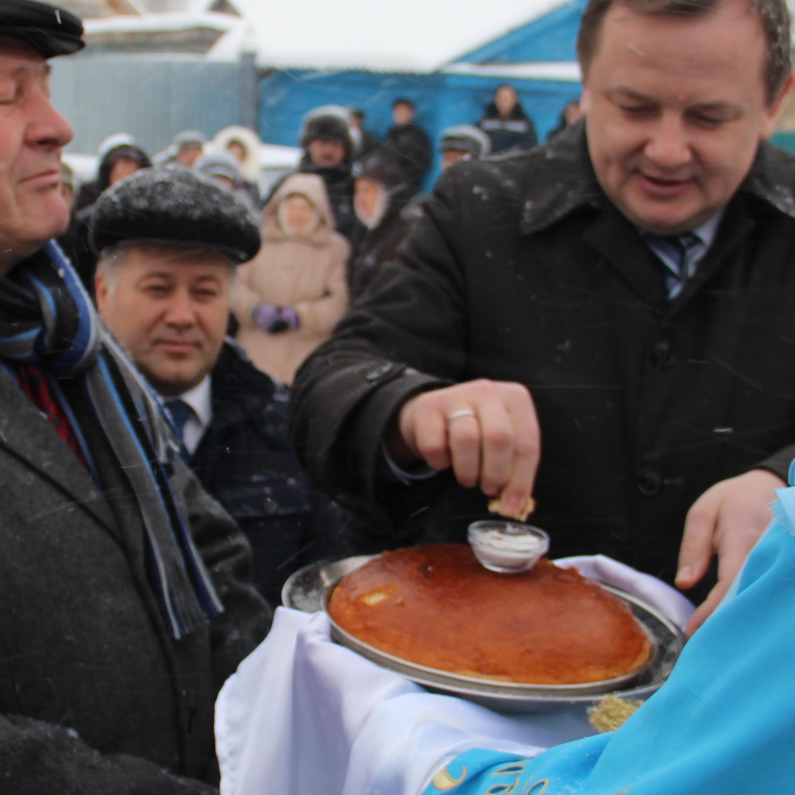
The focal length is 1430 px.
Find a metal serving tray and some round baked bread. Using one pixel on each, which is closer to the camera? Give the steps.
Metal serving tray: at (493, 689), depth: about 111.9 cm
Round baked bread: at (489, 618), depth: about 123.5 cm
Compare the depths: 111.9 < 123.5
Answer: metal serving tray
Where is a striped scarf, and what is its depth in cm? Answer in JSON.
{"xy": [57, 351], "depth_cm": 155.6}
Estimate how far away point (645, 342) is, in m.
1.643
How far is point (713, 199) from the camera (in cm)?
160.7
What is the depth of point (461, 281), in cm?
171.8
